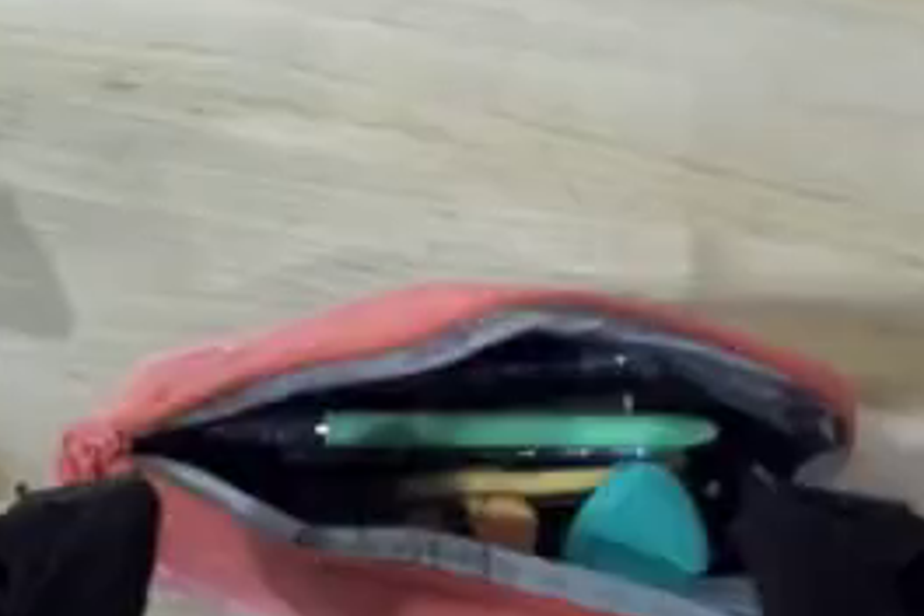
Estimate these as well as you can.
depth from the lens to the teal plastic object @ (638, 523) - 376 millimetres
